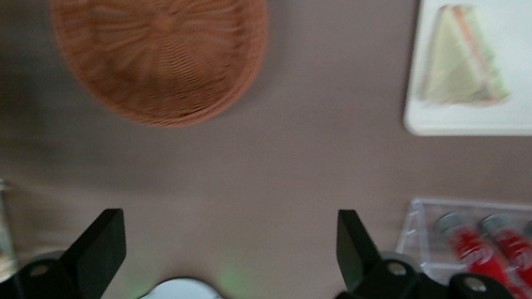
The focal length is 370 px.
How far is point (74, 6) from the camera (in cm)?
50.4
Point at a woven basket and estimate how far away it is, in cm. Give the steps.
Location: (159, 5)
Endpoints: (53, 15), (266, 15)
Span in pixels = 266 − 53 = 213 px
True span ≈ 29.0 cm
Distance = focal length × true span / span in pixels = 370 × 29.0 / 213 = 50.4 cm
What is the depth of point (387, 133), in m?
0.592
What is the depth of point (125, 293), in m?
0.735
